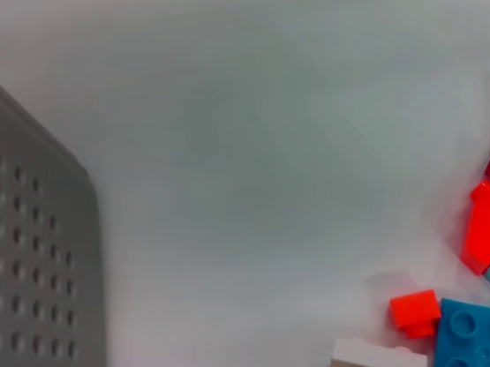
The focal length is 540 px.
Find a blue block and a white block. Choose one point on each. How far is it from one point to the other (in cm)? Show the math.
Blue block: at (478, 336), depth ~ 18.4 cm
White block: at (351, 353), depth ~ 18.4 cm
Difference across the image ~ 4.3 cm
Depth difference = 18.4 - 18.4 = 0.0 cm
Straight-line distance = sqrt(difference across the image**2 + depth difference**2) = sqrt(4.3**2 + 0.0**2) = 4.3 cm
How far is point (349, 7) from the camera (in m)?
0.256
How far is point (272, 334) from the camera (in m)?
0.203
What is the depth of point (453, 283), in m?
0.201
